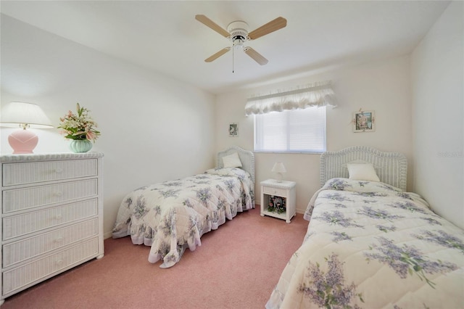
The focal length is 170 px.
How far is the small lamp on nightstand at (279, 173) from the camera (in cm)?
302.7
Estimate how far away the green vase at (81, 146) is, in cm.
189.7
